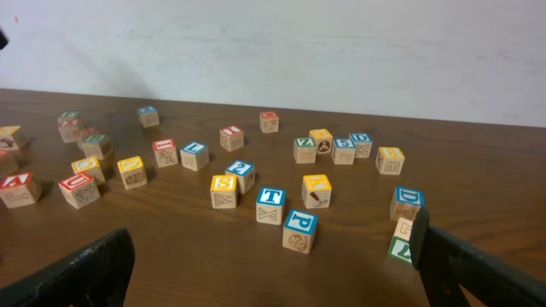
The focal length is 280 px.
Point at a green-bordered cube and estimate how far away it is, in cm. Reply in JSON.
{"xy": [304, 143], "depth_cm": 42.2}
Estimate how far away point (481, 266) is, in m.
0.067
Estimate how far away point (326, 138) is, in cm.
43.9
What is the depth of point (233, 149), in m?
0.462
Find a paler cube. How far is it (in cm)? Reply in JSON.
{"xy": [20, 187], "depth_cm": 32.9}
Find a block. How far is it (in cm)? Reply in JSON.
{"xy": [300, 224], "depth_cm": 28.1}
